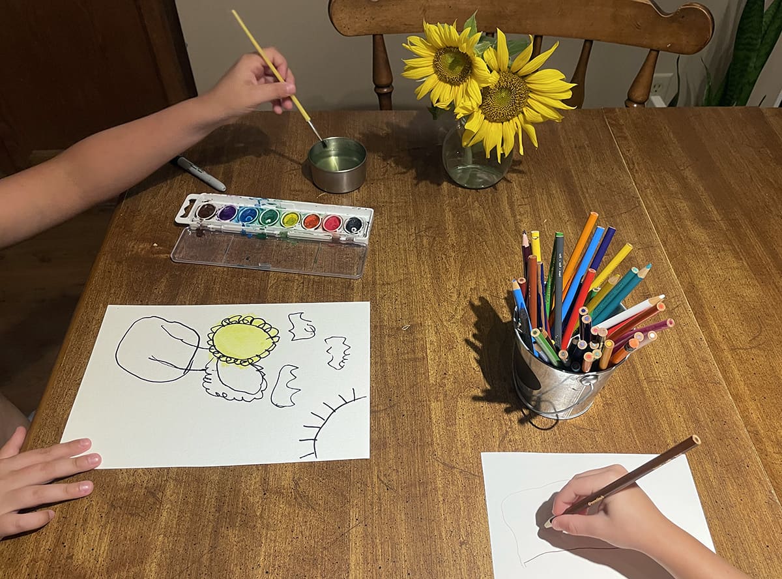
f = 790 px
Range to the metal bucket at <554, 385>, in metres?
0.712 m

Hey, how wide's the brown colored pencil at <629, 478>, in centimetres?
0.7 cm

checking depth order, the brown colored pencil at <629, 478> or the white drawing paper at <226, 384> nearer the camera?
the brown colored pencil

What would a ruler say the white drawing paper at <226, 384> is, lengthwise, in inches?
11.4 in

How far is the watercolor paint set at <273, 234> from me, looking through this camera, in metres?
0.905 m

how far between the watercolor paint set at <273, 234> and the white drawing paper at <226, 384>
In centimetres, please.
20.3 cm

